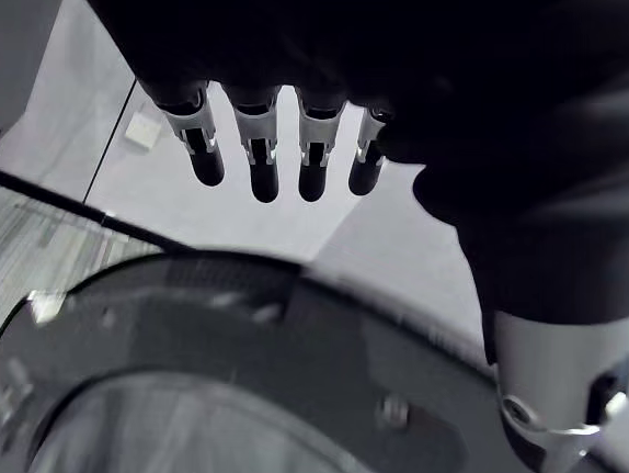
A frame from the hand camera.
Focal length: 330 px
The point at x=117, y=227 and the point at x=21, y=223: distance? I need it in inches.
~9.3 inches

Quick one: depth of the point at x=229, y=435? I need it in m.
~0.084 meters

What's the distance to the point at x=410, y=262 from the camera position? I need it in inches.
~43.0 inches

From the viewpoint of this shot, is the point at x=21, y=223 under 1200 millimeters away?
yep

